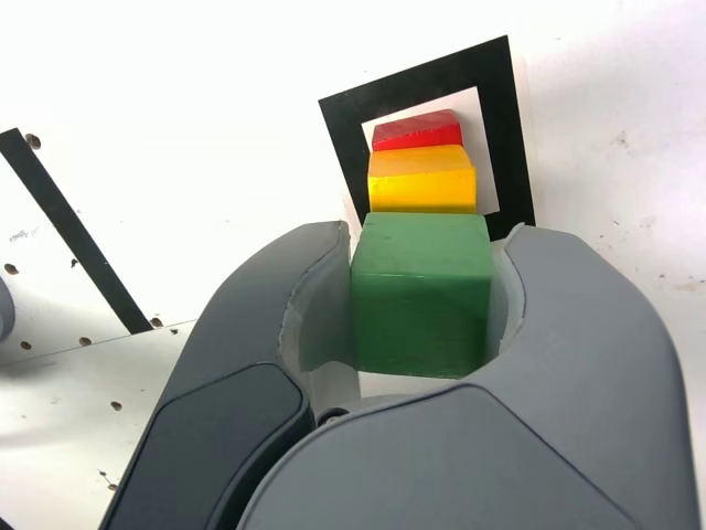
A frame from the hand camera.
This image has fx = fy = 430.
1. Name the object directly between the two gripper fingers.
It is a green block.
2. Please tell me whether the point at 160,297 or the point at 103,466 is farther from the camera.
point at 103,466
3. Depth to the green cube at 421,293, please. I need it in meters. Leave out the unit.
0.11
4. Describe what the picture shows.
A gray gripper is positioned around a green block, with a yellow block and a red block beyond it inside a black square outline on a white surface.
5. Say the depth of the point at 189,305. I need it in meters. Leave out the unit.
0.30
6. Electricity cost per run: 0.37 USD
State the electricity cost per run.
0.37 USD
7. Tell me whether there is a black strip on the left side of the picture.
Yes, there is.
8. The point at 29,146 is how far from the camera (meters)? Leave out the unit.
0.25
